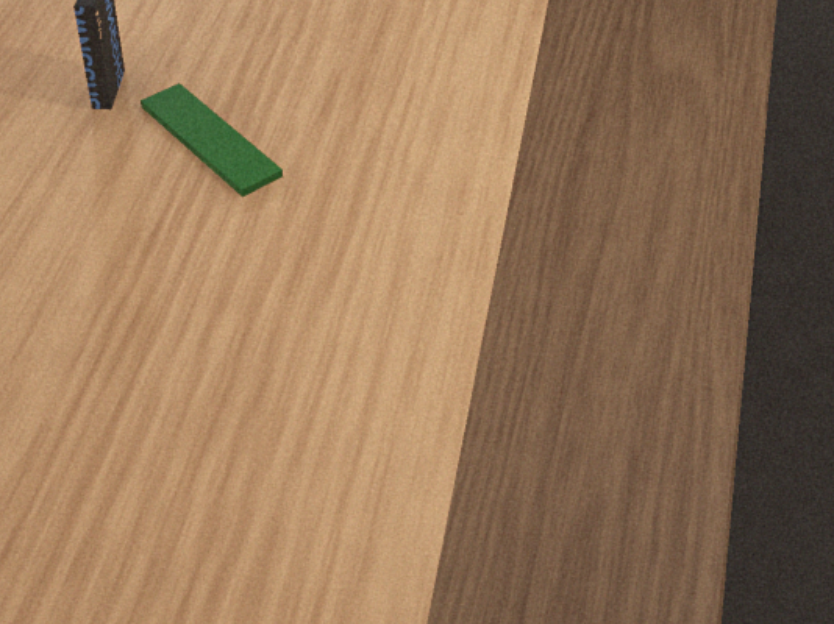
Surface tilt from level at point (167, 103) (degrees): 0°
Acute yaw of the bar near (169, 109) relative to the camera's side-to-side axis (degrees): 49°
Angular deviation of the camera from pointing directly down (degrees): 43°
